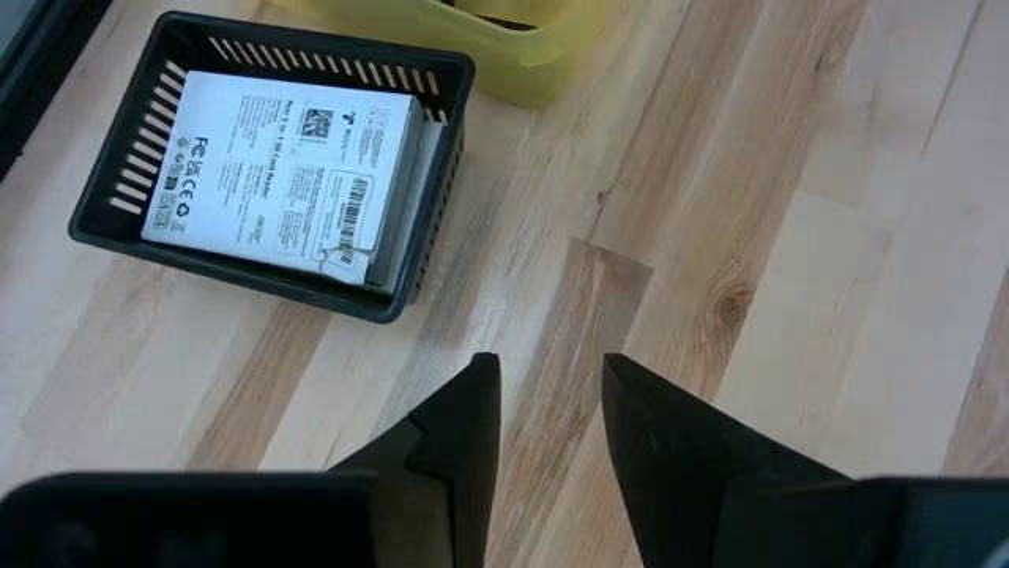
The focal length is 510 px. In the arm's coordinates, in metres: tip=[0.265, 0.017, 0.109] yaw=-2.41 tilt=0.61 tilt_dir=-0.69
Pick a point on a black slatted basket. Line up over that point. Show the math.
Black slatted basket: pixel (426, 237)
Spot straight below the gripper: (562, 400)
Error right in the image: about -0.052 m
Error up in the image: about 0.063 m
Image right, in the arm's axes = (cos(yaw), sin(yaw)) = (cos(-2.41), sin(-2.41)) = (-0.744, -0.668)
Image up, in the arm's axes = (-sin(yaw), cos(yaw)) = (0.668, -0.744)
Move = error right * image right + error up * image up = -0.052 * (-0.744, -0.668) + 0.063 * (0.668, -0.744) = (0.081, -0.012) m
Target = tip + move = (0.265, 0.017) + (0.081, -0.012) = (0.346, 0.005) m
Distance to move = sqrt(0.081^2 + (-0.012)^2) = 0.082 m
Already lined up (within 0.02 m)? 0.082 >= 0.02, so no
